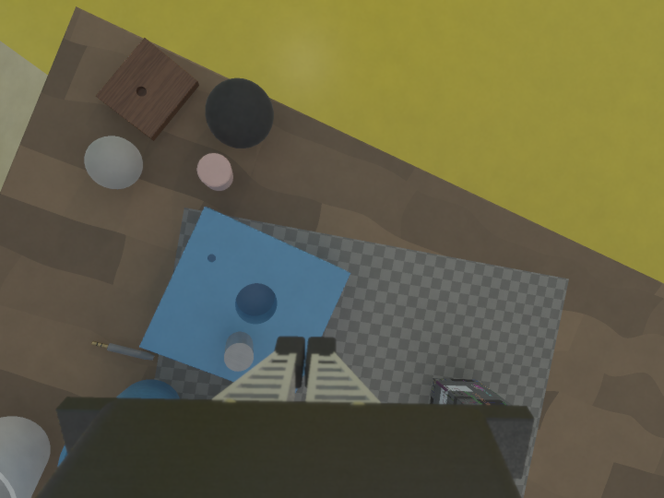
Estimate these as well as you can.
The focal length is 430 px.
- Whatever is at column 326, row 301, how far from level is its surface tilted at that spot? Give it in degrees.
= 0
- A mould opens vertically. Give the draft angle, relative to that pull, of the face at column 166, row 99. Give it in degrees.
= 90
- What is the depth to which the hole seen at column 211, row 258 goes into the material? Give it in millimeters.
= 5
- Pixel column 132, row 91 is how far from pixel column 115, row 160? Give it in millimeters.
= 67
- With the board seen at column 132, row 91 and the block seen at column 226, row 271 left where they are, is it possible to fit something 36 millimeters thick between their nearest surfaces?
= Yes.
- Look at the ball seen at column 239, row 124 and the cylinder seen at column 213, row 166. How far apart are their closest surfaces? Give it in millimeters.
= 13
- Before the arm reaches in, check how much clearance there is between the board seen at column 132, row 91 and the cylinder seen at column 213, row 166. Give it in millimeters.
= 48
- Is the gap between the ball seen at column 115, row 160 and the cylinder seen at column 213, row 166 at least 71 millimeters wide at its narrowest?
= No.
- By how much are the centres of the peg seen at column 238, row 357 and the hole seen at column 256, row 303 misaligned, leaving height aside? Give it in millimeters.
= 38
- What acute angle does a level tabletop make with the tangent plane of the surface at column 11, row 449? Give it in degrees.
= 81
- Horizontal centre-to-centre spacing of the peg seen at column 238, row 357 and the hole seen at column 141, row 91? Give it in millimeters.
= 227
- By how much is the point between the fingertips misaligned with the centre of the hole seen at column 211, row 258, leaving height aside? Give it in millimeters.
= 51
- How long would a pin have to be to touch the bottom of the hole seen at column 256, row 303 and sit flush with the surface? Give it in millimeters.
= 31
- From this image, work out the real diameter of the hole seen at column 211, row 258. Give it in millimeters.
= 7
